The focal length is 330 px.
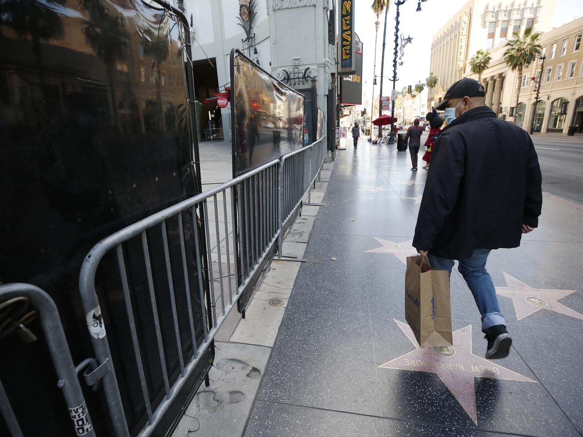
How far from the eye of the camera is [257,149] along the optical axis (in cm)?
361

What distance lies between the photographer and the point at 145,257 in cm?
157

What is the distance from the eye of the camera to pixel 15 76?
104 cm

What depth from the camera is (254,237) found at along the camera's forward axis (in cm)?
344

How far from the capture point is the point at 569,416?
7.11 ft

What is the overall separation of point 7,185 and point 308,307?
285 centimetres

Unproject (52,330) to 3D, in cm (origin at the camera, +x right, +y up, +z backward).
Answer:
(-77, -36, -105)

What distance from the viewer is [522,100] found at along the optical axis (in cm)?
5477

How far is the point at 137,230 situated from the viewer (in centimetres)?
148

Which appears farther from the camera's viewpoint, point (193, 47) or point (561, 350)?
point (193, 47)

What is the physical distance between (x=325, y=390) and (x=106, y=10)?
8.38 ft

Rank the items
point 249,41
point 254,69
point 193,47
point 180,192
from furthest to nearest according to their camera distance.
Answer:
point 193,47 → point 249,41 → point 254,69 → point 180,192

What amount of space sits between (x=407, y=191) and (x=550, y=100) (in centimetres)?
5324

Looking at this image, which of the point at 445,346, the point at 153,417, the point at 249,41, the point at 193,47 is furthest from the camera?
the point at 193,47

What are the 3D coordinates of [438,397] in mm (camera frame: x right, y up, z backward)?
(1027, -1251, -2329)

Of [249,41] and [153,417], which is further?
[249,41]

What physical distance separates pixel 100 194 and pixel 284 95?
4.04 m

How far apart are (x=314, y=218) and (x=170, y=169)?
486cm

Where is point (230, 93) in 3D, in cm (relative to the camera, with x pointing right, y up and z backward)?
(-50, 102, -270)

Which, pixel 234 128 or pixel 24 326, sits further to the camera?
pixel 234 128

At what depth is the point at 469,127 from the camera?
243cm

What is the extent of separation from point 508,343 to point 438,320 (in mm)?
628

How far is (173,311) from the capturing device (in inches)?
70.4
